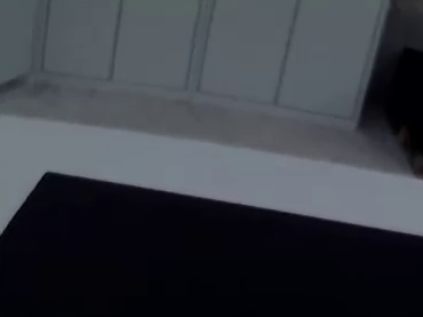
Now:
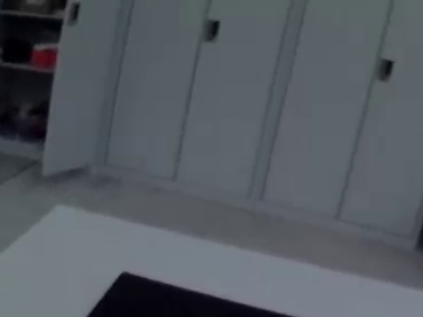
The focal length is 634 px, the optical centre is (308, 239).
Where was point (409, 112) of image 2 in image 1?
out of view
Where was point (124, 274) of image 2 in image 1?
[47, 174]
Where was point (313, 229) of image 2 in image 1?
[252, 116]
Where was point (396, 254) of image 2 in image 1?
[337, 137]
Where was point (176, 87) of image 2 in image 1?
out of view
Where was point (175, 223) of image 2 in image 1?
[113, 122]
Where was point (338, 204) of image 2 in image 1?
[276, 90]
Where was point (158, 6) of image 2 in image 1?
out of view
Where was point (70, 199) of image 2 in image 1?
[8, 111]
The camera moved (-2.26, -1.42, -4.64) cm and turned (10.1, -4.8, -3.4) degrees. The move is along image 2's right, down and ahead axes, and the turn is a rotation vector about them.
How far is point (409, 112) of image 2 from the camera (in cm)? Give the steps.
In image 1: out of view, so can't triangulate
Depth ~ 346.6 cm
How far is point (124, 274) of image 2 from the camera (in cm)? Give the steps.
In image 1: (47, 174)
Lens distortion: too large to triangulate
Depth ~ 94.3 cm
